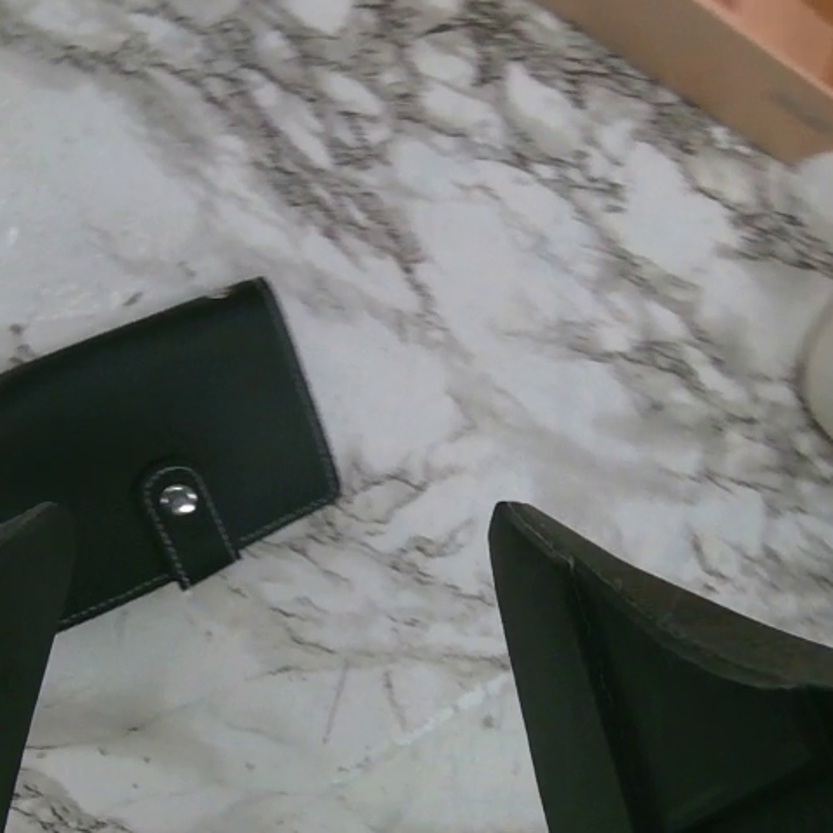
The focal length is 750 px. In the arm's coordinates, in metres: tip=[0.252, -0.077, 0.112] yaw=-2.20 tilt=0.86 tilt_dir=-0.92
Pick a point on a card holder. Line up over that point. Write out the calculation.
Card holder: at (148, 429)
Spot straight below the gripper: (207, 472)
Offset right in the image ≈ -0.017 m
Offset up in the image ≈ 0.013 m
Image right, in the arm's axes = (cos(yaw), sin(yaw)) = (cos(-2.20), sin(-2.20)) = (-0.589, -0.808)
Image up, in the arm's axes = (-sin(yaw), cos(yaw)) = (0.808, -0.589)
Move = offset right · image right + offset up · image up = -0.017 · (-0.589, -0.808) + 0.013 · (0.808, -0.589) = (0.021, 0.006) m
Goal = tip + move = (0.252, -0.077) + (0.021, 0.006) = (0.273, -0.071) m
Length of the move = √(0.021² + 0.006²) = 0.022 m
Already lined up (within 0.02 m)? 0.022 ≥ 0.02, so no
